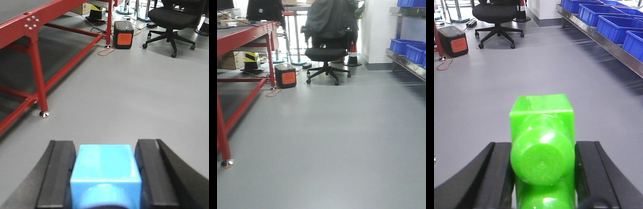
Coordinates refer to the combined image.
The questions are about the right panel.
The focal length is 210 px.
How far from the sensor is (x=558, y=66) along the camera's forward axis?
7.283 feet

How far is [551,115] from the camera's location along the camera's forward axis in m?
0.103

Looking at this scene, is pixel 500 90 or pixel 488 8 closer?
pixel 500 90

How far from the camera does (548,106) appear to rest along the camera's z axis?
109 mm

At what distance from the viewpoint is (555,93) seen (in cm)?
187.1

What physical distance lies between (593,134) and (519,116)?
150.3 cm

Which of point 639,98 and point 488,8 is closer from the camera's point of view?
point 639,98

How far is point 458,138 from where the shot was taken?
4.831ft

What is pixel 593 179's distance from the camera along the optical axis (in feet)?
0.280

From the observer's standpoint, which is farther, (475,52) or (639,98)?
(475,52)

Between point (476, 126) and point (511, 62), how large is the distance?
927 millimetres

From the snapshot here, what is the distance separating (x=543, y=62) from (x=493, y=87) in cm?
63.4

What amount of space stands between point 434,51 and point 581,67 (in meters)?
1.508

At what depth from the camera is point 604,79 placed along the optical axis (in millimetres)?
2067

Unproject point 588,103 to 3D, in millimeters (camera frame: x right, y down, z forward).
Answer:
(408, -5, 1786)

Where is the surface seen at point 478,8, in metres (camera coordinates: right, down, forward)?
(-0.651, -1.039, 2.331)

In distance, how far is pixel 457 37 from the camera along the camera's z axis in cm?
219.8
